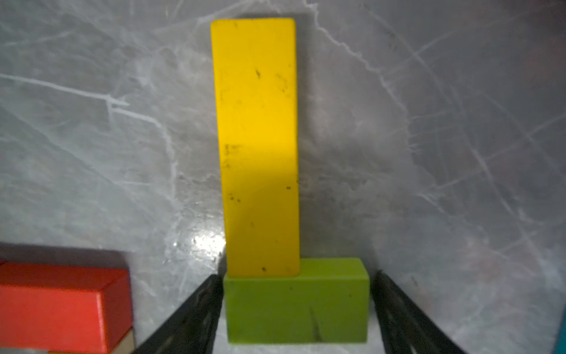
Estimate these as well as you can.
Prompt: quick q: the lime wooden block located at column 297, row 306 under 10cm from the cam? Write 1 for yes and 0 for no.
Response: 1

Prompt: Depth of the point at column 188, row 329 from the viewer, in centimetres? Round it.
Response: ~8cm

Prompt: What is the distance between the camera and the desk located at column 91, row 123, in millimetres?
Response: ~88mm

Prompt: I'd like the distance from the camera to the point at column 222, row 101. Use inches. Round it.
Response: ~3in

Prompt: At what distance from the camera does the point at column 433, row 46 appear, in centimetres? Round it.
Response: ~8cm

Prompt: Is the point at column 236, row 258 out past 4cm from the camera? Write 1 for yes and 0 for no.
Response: 1

